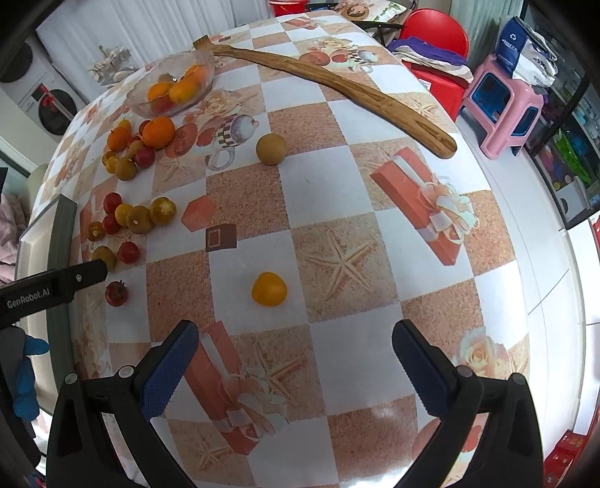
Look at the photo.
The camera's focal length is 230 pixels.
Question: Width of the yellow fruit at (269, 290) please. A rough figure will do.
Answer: Approx. 21 millimeters

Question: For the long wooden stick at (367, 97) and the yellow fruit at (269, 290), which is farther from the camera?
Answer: The long wooden stick

